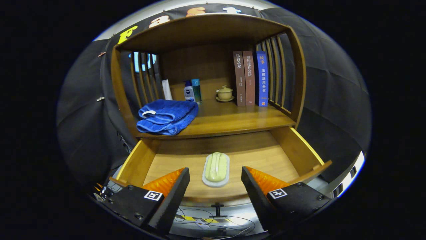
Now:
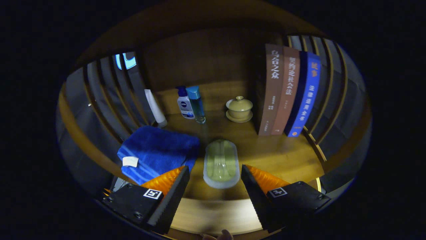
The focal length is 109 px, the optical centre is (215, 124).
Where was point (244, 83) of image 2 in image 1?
[228, 79]
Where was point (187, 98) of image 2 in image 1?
[190, 87]
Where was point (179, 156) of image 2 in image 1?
[186, 107]
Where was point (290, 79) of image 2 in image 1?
[248, 67]
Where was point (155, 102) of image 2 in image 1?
[169, 89]
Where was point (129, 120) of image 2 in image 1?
[149, 97]
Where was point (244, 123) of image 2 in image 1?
[229, 103]
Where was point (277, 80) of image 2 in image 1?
[240, 68]
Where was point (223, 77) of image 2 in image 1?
[214, 76]
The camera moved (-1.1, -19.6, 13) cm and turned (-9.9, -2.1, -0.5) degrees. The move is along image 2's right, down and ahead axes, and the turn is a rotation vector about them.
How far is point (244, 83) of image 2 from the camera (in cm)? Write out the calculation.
Same point in image 1: (228, 79)
Lens distortion: too large to triangulate
Estimated depth ≈ 33.9 cm
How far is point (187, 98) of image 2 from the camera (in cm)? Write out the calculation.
Same point in image 1: (190, 87)
Lens distortion: too large to triangulate
Estimated depth ≈ 32.9 cm
